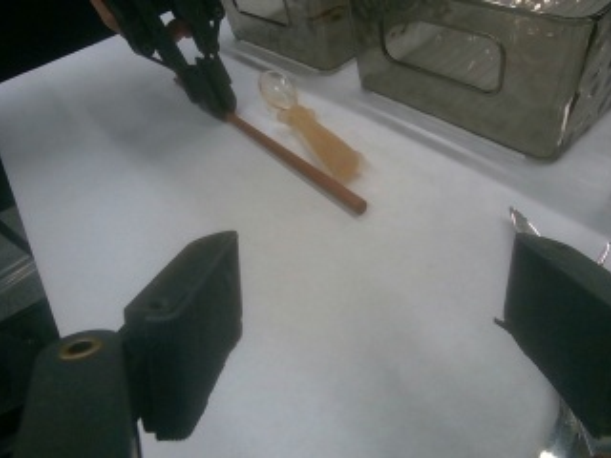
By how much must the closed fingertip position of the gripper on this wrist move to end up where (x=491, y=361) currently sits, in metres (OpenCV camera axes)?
(0.054, 0.044, 0.042)

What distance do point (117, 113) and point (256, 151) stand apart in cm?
15.5

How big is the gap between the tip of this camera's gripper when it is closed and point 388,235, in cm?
9.8

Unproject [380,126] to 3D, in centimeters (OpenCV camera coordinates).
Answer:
(4.9, -6.6, 26.6)

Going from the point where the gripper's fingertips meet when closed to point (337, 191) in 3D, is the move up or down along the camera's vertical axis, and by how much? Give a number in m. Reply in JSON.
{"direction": "up", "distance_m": 0.027}

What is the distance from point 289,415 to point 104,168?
0.231 m

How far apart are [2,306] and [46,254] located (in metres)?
1.184

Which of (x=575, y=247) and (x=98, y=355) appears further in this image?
(x=575, y=247)

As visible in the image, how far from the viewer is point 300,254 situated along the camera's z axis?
211 mm

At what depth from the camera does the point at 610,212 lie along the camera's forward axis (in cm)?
18.3

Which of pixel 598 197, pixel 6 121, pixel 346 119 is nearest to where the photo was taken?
pixel 598 197

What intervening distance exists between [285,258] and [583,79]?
16.2cm

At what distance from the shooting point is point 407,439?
0.144 m

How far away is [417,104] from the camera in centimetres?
26.1

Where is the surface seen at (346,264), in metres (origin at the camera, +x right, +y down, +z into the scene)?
(0.020, 0.017, 0.200)

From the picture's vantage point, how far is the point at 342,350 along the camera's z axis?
17.2 centimetres

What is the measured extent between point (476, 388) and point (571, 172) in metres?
0.128

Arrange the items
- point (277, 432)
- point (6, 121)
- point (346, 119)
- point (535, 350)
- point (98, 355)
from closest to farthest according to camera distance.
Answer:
point (98, 355), point (535, 350), point (277, 432), point (346, 119), point (6, 121)

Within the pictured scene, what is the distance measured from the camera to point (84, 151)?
32.8 cm

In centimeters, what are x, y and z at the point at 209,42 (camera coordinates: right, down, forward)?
(-6.7, -13.1, 29.7)

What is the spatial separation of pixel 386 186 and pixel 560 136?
9.0cm

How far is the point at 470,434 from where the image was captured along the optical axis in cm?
13.9

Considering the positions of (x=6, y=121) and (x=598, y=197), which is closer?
(x=598, y=197)

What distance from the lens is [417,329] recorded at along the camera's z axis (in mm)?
170

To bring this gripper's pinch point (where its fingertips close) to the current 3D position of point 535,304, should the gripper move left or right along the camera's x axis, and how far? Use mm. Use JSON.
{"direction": "right", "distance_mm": 31}

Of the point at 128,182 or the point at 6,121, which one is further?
the point at 6,121

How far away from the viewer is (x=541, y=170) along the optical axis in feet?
0.688
